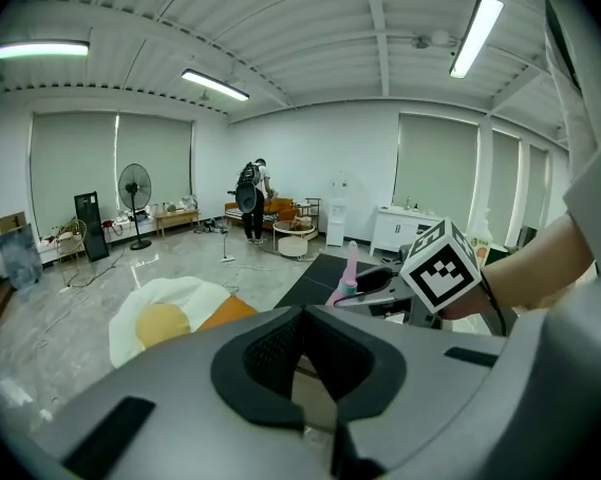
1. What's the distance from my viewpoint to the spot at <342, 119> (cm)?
248.7cm
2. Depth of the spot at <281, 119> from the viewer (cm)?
293.3cm
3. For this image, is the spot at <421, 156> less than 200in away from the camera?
yes
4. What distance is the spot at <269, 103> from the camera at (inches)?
108.5in
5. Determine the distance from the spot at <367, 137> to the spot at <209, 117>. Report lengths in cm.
364.1cm
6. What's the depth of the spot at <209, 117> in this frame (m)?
2.924m
